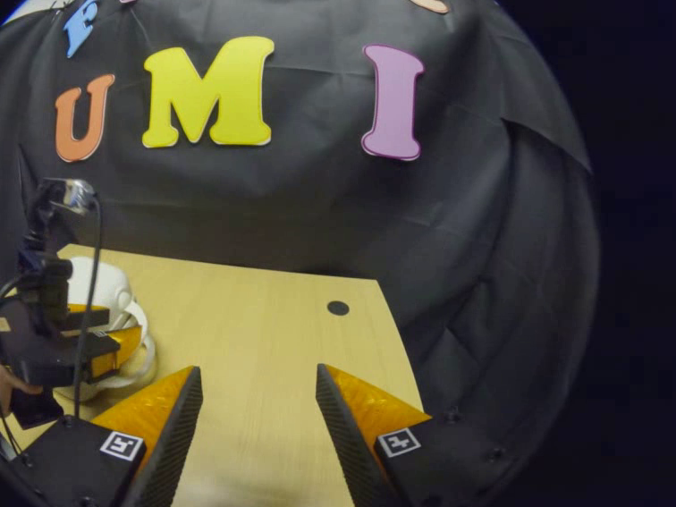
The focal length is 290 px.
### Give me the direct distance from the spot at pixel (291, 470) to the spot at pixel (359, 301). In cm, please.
About 51 cm

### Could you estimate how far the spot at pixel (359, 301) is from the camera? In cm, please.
About 77 cm

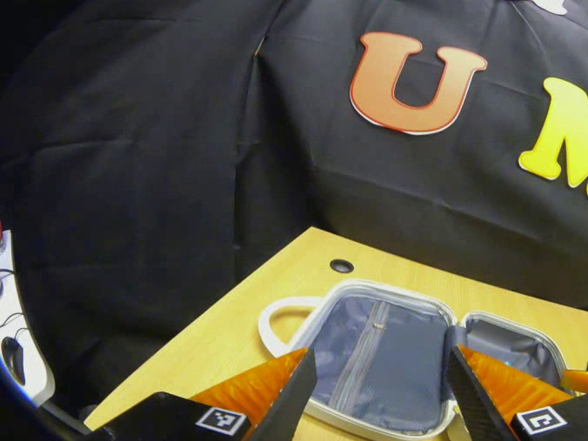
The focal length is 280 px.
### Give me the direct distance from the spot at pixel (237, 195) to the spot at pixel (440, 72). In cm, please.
About 60 cm

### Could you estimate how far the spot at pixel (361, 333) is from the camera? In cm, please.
About 32 cm

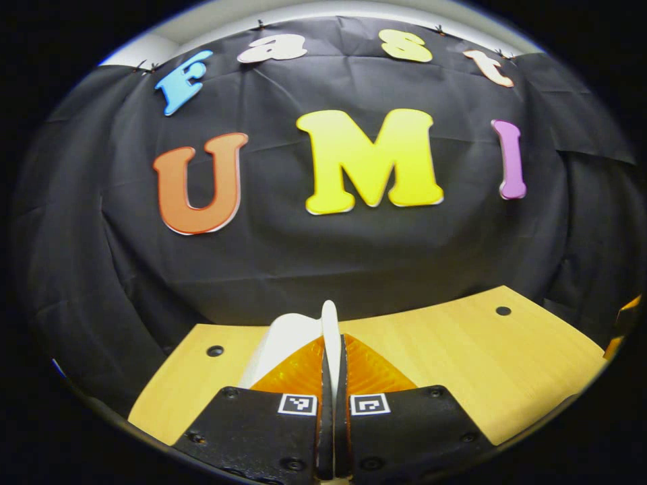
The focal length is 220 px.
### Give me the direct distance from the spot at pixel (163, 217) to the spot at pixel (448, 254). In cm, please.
About 80 cm

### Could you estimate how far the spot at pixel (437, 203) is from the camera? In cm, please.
About 47 cm

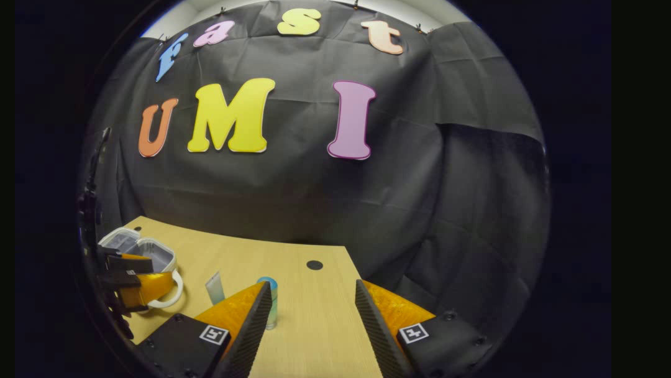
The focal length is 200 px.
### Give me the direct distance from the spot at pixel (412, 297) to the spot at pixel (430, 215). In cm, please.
About 48 cm

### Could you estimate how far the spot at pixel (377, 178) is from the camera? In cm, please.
About 80 cm

